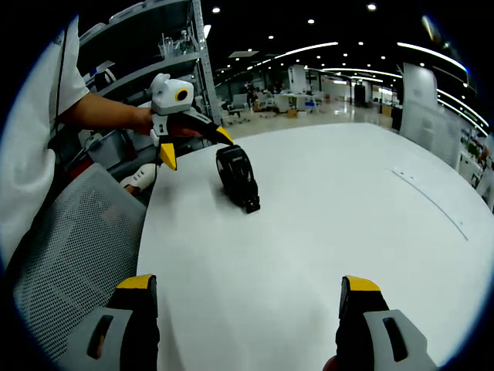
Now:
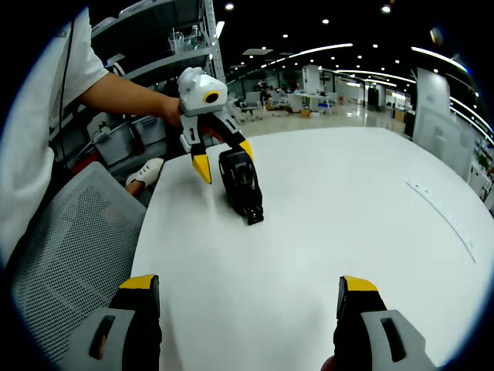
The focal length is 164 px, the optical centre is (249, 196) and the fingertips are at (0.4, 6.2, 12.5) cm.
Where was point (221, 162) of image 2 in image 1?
[219, 159]
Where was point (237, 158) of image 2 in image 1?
[233, 154]
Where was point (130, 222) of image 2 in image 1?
[132, 220]
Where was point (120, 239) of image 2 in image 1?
[122, 237]
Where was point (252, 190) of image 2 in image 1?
[248, 182]
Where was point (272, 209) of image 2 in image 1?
[268, 201]
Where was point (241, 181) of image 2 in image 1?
[238, 173]
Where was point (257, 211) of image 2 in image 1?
[253, 200]
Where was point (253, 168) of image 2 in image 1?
[248, 161]
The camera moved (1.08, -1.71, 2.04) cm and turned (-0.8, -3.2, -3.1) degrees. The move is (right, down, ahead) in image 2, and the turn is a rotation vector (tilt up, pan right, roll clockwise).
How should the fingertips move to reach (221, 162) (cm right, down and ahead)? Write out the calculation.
Match in image 1: (219, 159)
Lens distortion: small
With the camera's turn undone = (219, 159) rotated by (0.8, 3.2, 3.1) degrees = (230, 156)
Shift in x = 230 - 221 = 9 px, too small to triangulate
Depth by eye ≈ 25.2 cm
Right of the camera = (x - centre x) · depth / focal length = (221 - 249) · 25.2 / 164 = -4.3 cm
Down from the camera = (y - centre y) · depth / focal length = (162 - 196) · 25.2 / 164 = -5.2 cm
From the fingertips = (right, down, depth) - fingertips = (-4.3, -5.2, 25.2) - (0.4, 6.2, 12.5) = (-4.7, -11.4, 12.7) cm
If I closed now, would that point be between the fingertips? no
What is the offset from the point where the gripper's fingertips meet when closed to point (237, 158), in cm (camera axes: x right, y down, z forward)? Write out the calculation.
Match in image 1: (233, 154)
Lens distortion: small
With the camera's turn undone = (233, 154) rotated by (0.8, 3.2, 3.1) degrees = (245, 151)
Shift in x = 245 - 237 = 8 px, too small to triangulate
Depth by eye ≈ 23.3 cm
Right of the camera = (x - centre x) · depth / focal length = (237 - 249) · 23.3 / 164 = -1.7 cm
Down from the camera = (y - centre y) · depth / focal length = (158 - 196) · 23.3 / 164 = -5.4 cm
From the fingertips = (right, down, depth) - fingertips = (-1.7, -5.4, 23.3) - (0.4, 6.2, 12.5) = (-2.1, -11.6, 10.8) cm
If I closed now, would that point be between the fingertips? no
